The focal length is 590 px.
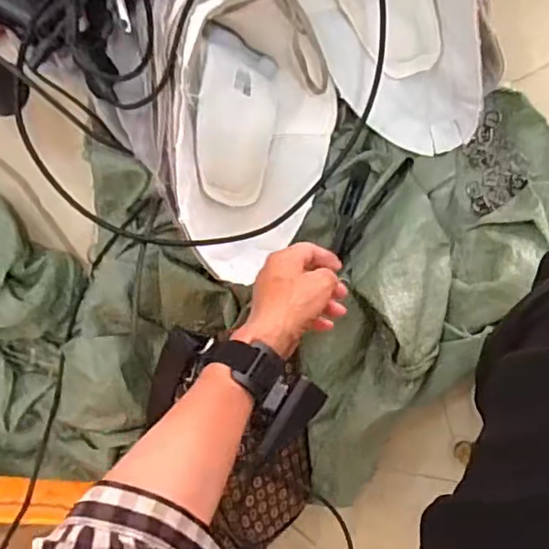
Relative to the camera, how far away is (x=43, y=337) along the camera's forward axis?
73.9 cm

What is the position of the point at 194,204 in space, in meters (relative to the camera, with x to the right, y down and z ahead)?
(-0.068, -0.063, 0.570)

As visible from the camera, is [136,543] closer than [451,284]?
Yes

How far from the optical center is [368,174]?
64.2 centimetres

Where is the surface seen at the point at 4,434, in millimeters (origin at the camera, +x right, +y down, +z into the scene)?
(-310, 193, 751)

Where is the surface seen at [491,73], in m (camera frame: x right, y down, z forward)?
(0.223, -0.202, 0.578)

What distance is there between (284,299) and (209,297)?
219mm

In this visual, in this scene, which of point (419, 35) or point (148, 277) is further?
point (148, 277)

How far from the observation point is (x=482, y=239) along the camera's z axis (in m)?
0.614

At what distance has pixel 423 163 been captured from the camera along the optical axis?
629 mm

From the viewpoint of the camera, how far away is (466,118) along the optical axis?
607mm

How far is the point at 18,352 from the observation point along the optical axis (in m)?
0.767

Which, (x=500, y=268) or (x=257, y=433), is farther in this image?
(x=500, y=268)

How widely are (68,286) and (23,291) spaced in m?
0.046

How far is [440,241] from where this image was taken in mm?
600

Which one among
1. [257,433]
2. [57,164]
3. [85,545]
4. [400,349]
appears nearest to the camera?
[85,545]

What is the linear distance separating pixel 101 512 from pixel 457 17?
0.521m

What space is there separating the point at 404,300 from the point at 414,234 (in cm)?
7.2

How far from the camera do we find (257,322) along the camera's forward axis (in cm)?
43.7

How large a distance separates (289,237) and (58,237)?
1.028 ft

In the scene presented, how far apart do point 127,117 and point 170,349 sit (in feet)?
0.790

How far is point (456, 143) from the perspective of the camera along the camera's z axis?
62.6cm

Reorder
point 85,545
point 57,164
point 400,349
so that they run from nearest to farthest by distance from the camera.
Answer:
point 85,545
point 400,349
point 57,164
